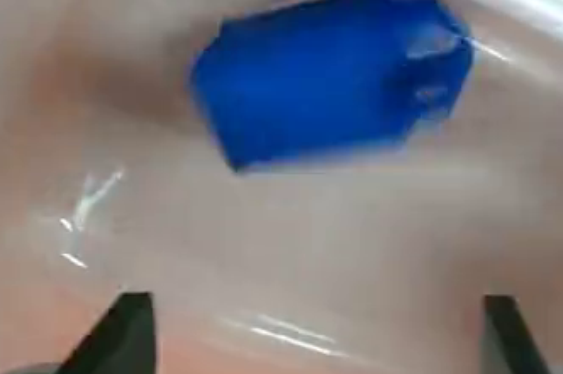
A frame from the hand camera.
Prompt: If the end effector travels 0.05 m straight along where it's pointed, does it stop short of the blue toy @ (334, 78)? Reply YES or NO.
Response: YES

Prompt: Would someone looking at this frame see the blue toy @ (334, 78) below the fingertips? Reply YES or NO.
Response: NO

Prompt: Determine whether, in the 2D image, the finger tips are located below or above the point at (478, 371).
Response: Above

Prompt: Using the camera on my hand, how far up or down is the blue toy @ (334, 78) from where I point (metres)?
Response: Up 0.047 m

